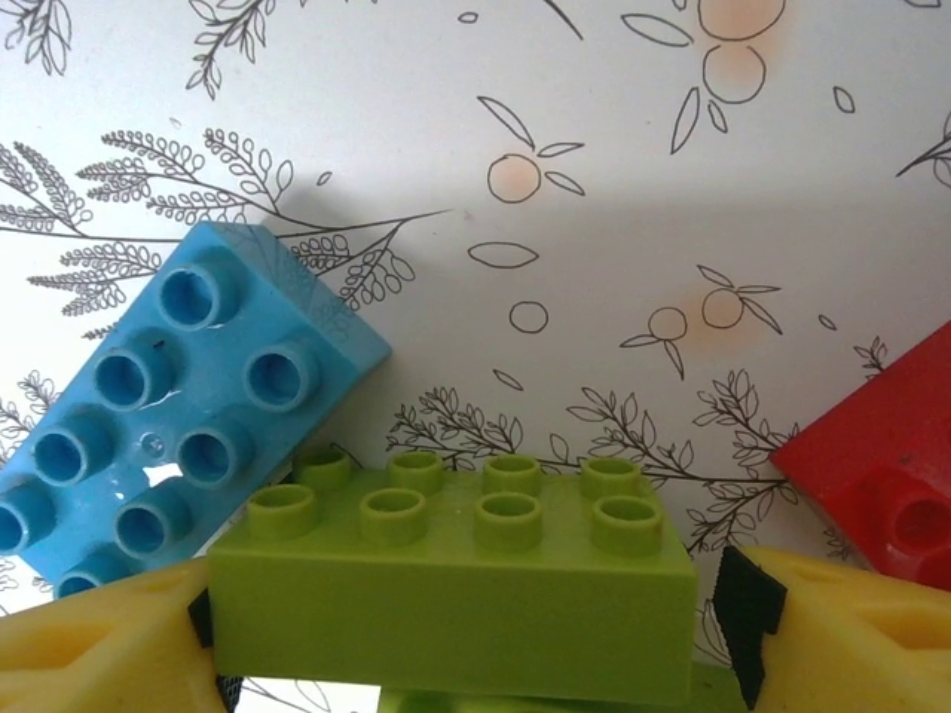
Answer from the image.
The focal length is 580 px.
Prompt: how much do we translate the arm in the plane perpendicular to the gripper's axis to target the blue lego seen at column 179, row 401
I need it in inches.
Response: left by 1.8, then up by 1.1

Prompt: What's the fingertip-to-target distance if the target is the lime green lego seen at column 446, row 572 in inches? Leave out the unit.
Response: 1.0

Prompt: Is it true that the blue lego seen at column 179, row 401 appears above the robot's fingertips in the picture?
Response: yes

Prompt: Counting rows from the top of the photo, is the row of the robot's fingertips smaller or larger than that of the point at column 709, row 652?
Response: smaller

